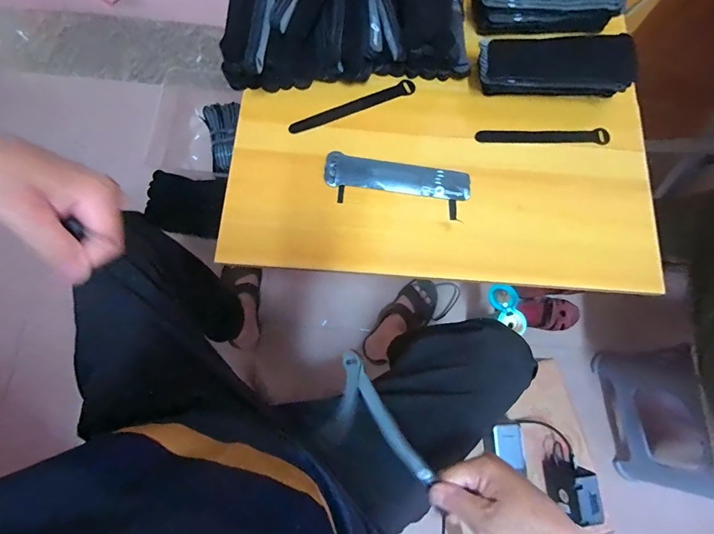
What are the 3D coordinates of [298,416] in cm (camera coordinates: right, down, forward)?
(-8.6, 22.2, 52.6)

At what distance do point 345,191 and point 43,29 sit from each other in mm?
1267

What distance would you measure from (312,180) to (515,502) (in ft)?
1.417

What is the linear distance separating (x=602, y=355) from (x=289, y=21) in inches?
40.26

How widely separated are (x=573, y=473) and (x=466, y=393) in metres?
0.342

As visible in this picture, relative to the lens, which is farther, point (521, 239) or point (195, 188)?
point (195, 188)

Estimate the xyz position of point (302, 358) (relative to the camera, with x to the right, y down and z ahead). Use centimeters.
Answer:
(-13.9, 23.3, 90.3)

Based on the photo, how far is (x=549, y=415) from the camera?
69.1 cm

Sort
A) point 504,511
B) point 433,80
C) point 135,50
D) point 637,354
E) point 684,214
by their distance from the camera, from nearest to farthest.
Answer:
point 504,511 < point 433,80 < point 684,214 < point 637,354 < point 135,50

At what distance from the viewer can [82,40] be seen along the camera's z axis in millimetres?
1061

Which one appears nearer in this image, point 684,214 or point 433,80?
point 433,80

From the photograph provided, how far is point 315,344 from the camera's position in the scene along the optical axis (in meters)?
0.912

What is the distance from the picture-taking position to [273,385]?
0.876 metres

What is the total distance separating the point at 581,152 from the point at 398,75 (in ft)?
0.947

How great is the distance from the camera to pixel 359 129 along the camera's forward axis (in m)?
0.514

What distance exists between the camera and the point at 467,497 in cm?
35.9

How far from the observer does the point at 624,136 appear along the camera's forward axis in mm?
520

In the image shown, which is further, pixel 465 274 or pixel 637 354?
pixel 637 354

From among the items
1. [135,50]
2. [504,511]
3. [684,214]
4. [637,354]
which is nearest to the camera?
[504,511]

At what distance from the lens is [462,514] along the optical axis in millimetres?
355

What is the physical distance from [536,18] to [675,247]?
53.7 centimetres

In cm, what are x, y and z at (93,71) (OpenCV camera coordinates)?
(-80.1, -59.6, 108.0)

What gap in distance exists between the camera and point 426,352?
0.503 meters
